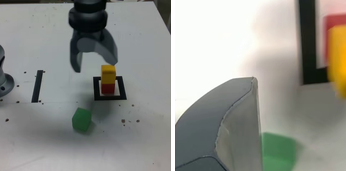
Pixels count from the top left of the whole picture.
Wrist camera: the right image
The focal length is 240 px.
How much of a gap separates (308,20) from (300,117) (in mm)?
109

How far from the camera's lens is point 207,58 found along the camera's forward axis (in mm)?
245

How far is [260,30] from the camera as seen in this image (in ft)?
0.754

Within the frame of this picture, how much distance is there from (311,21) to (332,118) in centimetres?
11.4

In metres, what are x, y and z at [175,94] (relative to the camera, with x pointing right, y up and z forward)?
(-0.096, -0.010, 0.268)

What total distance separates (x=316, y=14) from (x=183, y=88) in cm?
15.8

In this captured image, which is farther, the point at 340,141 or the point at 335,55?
the point at 340,141

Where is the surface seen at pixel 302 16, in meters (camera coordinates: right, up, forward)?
(0.038, 0.062, 0.222)

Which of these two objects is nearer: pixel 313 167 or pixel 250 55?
pixel 250 55

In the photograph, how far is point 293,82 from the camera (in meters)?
0.254

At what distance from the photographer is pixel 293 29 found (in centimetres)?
22.8

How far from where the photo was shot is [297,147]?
0.971 ft

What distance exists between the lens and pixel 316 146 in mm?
293

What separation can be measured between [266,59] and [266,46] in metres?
0.013

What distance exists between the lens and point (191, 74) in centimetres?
25.5

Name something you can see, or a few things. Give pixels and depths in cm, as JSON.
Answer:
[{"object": "green cube", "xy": [278, 153], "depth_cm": 29.2}]

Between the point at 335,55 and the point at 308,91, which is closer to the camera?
the point at 335,55

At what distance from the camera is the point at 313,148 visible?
0.295m
